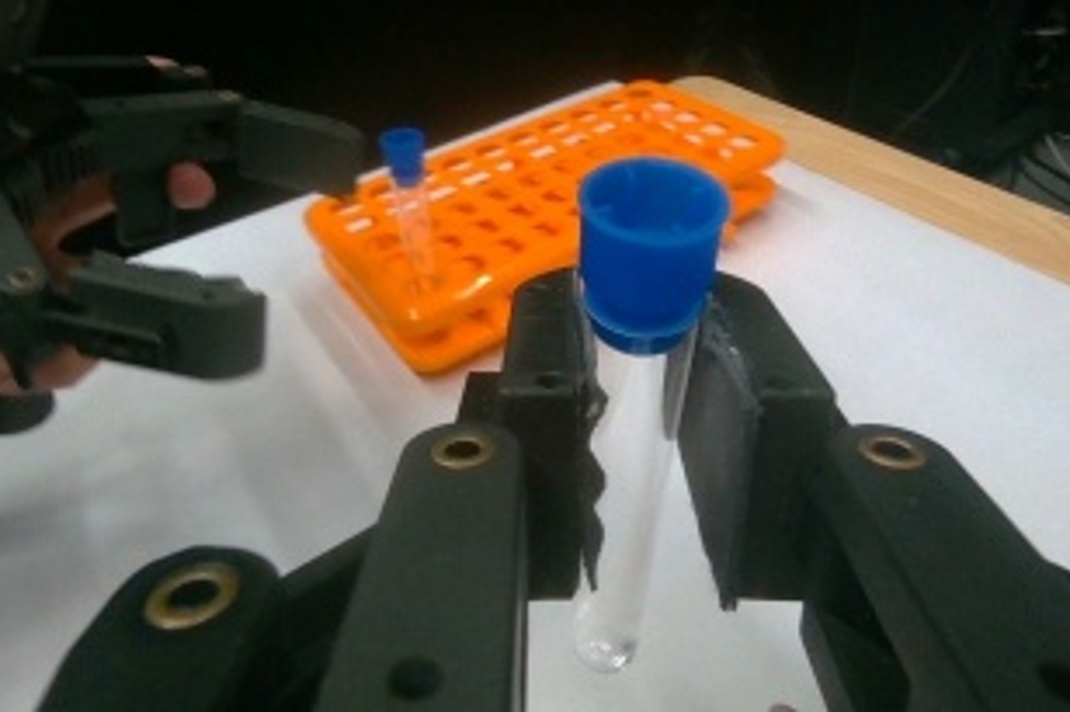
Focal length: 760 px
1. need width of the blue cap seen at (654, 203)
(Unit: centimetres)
1.2 centimetres
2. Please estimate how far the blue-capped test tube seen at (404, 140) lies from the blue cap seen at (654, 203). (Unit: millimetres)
242 millimetres
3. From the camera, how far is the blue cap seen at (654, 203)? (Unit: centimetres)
7.1 centimetres
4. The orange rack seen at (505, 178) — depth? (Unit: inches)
16.0 inches
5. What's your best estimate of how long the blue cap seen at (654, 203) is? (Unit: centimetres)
1.9 centimetres
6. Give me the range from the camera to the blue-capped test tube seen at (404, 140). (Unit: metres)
0.297 metres
